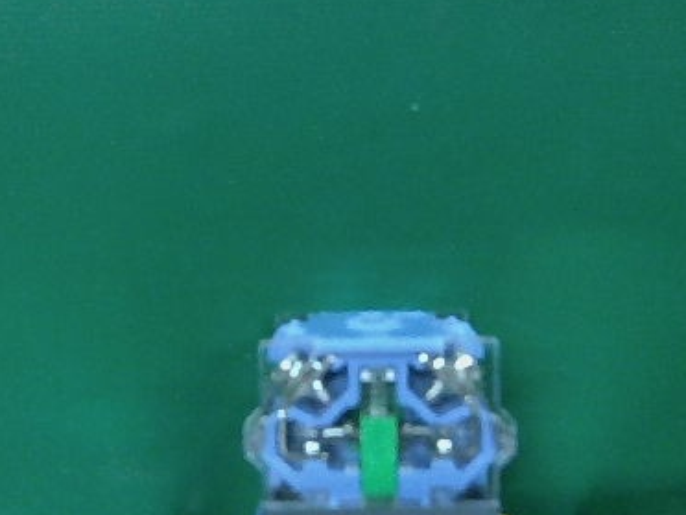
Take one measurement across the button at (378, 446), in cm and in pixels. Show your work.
Real size ~ 1.2 cm
Endpoints: (378, 416), (378, 499)
Size in pixels = 499 - 416 = 83 px
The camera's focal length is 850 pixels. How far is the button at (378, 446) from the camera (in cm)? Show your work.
Depth = focal length * real size / size in pixels = 850 * 1.2 / 83 = 12.3 cm
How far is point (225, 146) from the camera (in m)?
0.13
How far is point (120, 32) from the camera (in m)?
0.13
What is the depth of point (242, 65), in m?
0.13
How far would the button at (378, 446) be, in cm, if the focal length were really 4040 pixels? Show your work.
Depth = focal length * real size / size in pixels = 4040 * 1.2 / 83 = 58.4 cm
